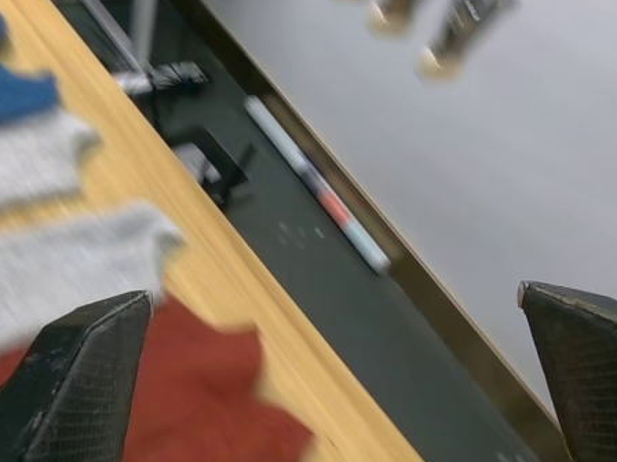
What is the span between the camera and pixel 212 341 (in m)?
0.320

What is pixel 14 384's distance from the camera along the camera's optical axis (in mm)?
65

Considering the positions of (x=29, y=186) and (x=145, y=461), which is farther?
(x=29, y=186)

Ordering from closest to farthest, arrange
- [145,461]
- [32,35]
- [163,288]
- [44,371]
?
1. [44,371]
2. [145,461]
3. [163,288]
4. [32,35]

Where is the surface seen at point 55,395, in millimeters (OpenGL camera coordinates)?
(-31, -20, -63)

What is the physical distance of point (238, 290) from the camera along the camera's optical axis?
1.162ft

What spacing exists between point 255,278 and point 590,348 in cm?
29.5

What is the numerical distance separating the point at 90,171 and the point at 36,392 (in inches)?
13.83

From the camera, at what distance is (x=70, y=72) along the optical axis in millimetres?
450

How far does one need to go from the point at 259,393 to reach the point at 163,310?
79 millimetres

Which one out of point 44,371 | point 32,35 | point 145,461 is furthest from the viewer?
point 32,35

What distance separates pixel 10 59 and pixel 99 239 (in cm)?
21.2

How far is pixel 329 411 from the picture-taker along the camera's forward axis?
0.315 meters

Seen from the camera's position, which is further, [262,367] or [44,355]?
[262,367]

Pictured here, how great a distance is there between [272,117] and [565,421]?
55.61 inches

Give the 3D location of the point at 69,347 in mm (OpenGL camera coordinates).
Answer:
(-33, -16, -71)

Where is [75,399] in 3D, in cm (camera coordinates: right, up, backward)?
(-3.0, -2.2, -6.7)

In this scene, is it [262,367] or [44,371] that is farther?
[262,367]

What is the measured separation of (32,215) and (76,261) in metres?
0.053

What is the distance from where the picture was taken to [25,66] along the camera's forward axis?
44.1cm

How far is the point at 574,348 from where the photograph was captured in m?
0.086

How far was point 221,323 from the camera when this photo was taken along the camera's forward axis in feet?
1.094

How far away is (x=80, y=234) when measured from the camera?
344mm
